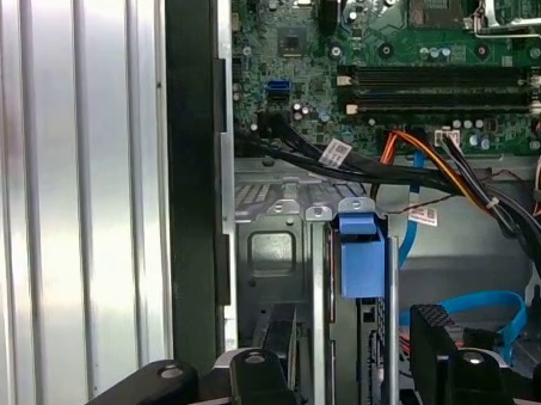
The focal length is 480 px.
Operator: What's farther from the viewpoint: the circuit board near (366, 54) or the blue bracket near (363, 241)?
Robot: My answer is the circuit board.
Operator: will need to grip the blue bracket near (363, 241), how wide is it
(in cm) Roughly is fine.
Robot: roughly 2 centimeters
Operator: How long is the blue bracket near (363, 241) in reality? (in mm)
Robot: Best guess, 40 millimeters.
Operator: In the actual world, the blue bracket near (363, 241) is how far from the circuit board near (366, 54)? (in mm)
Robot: approx 179 millimeters
